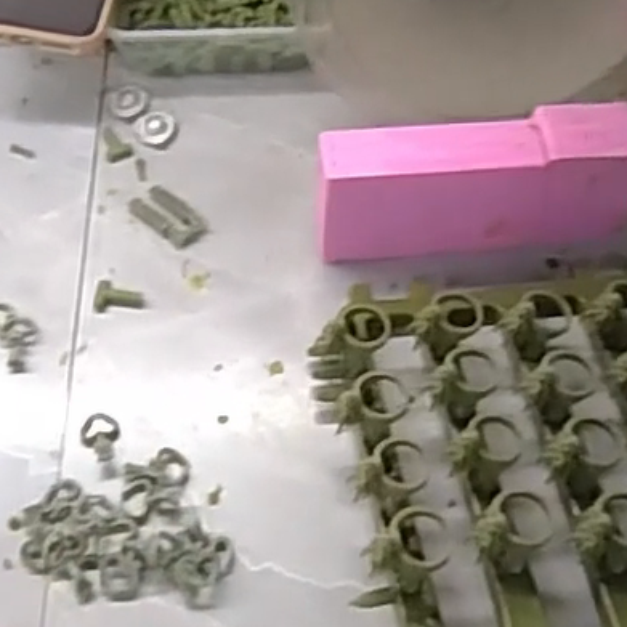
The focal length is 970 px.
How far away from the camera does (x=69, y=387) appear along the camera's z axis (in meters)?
0.464

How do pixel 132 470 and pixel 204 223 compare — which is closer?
pixel 132 470

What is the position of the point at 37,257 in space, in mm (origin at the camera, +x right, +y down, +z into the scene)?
(-141, -29, 501)

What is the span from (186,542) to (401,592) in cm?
9.3

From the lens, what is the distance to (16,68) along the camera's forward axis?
0.570m

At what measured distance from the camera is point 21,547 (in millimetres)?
421

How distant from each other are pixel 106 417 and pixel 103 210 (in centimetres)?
12.1

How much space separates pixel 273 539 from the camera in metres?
0.431

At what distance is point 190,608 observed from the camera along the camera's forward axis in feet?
1.353

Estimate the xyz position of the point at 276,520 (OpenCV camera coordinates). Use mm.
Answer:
(-16, 89, 437)

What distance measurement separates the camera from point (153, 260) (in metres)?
0.501

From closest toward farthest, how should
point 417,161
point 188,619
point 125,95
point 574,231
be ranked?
point 188,619 → point 417,161 → point 574,231 → point 125,95

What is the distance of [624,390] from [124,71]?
1.105 feet

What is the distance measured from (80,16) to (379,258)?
206 millimetres

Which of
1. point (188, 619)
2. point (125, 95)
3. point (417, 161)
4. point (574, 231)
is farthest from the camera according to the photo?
point (125, 95)

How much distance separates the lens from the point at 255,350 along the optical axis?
0.477m

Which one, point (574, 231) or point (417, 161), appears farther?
point (574, 231)

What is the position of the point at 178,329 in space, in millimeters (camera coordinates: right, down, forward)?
(-66, 7, 482)

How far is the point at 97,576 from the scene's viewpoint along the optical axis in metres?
0.414

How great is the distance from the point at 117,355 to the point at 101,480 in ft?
0.207

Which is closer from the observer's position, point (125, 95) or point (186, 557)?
point (186, 557)

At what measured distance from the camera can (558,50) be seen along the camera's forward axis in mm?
534

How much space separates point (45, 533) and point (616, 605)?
0.765 feet
